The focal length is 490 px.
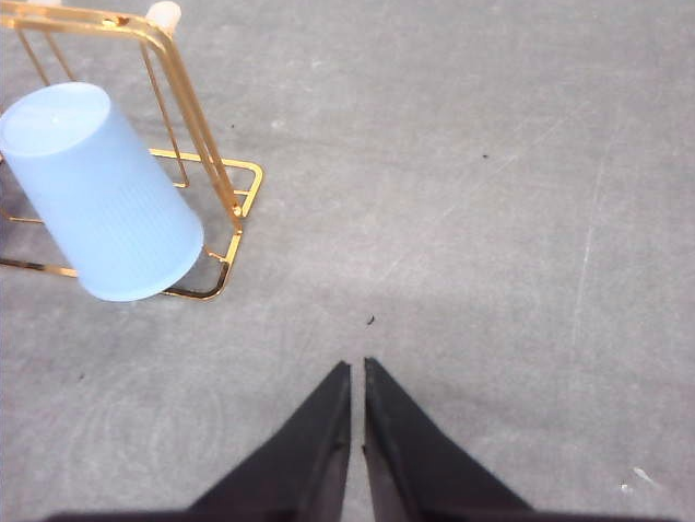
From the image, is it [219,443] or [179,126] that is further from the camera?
[179,126]

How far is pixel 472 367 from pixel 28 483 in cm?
28.1

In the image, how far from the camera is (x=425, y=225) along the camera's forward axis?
389 mm

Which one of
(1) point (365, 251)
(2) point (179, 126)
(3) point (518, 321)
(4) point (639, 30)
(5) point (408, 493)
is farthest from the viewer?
(4) point (639, 30)

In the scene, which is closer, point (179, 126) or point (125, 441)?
point (125, 441)

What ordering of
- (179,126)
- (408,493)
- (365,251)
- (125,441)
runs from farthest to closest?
(179,126)
(365,251)
(125,441)
(408,493)

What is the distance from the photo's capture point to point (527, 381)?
321mm

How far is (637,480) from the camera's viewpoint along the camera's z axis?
28.7 centimetres

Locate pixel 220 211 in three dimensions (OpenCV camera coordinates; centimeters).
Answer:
(-10.3, -4.0, 40.1)

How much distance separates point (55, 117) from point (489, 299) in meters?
0.285

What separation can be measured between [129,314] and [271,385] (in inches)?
4.61

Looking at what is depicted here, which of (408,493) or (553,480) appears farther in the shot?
(553,480)

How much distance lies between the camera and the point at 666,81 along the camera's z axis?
46.9 cm

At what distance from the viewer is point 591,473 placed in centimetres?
29.1

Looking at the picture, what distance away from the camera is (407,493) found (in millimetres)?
70

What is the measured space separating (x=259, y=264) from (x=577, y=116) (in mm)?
315

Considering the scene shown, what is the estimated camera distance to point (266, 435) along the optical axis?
30.8 cm

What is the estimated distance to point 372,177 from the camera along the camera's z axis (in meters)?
0.416

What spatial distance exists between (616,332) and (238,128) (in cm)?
34.8

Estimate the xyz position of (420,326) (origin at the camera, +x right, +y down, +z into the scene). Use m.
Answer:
(0.051, 0.046, 0.344)

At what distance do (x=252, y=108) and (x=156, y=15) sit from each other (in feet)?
0.566

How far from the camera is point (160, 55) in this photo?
9.77 inches

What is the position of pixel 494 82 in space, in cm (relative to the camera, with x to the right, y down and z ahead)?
(14.2, -17.2, 47.5)
